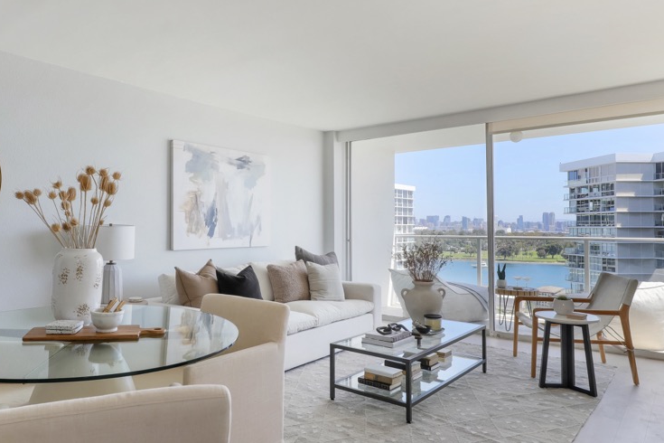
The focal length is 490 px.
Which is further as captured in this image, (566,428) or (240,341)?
(566,428)

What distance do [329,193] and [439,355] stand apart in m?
3.01

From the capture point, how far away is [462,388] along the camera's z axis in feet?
11.8

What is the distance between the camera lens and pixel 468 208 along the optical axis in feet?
18.8

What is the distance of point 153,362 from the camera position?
58.2 inches

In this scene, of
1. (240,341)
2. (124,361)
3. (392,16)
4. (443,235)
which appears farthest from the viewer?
(443,235)

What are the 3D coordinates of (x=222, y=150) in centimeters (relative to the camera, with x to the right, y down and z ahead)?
(-110, -70, 475)

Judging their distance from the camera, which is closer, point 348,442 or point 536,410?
point 348,442

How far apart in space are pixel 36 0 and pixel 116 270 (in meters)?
1.62

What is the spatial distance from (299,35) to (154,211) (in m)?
2.03

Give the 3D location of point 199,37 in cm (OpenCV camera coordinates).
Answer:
(-85, -116, 298)

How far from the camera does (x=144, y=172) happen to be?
13.2 ft

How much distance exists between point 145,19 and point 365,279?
4.39m

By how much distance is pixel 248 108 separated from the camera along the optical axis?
4.79 m

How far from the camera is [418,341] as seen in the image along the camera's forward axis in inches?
131

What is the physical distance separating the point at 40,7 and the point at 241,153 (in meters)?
2.62

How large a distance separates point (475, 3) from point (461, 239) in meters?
3.42

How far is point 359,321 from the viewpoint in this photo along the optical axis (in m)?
4.73

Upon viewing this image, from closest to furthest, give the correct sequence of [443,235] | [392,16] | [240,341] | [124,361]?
[124,361]
[240,341]
[392,16]
[443,235]

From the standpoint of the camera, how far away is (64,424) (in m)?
0.82

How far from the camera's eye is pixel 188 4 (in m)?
2.53

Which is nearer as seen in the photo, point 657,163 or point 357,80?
point 357,80

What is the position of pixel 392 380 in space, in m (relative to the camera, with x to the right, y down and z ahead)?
(0.35, 0.98, 3.12)
